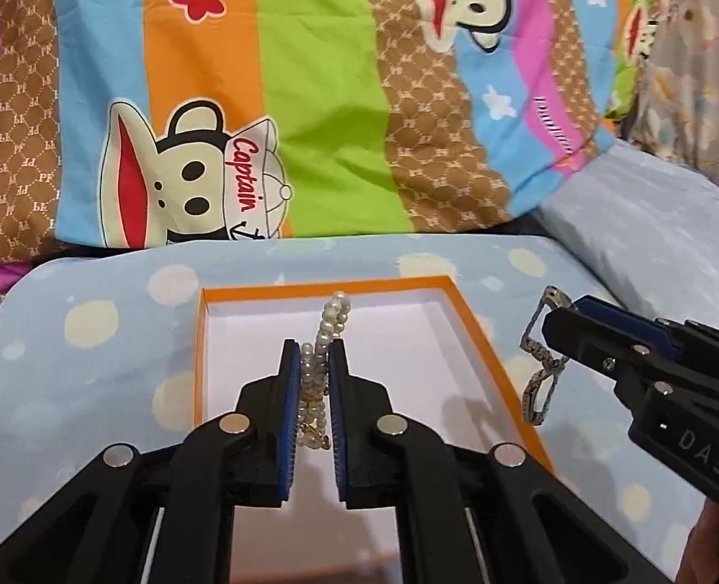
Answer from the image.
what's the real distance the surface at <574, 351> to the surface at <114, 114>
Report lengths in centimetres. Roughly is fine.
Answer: I'd say 41 cm.
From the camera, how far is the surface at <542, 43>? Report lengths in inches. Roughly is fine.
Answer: It's 21 in away.
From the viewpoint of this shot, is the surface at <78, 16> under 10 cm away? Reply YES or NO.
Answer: NO
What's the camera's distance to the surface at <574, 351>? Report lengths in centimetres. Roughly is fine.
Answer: Roughly 14 cm from the viewpoint.
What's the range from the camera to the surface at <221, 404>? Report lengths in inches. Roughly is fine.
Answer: Roughly 9 in from the viewpoint.
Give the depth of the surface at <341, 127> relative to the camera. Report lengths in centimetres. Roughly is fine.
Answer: I'd say 41 cm.
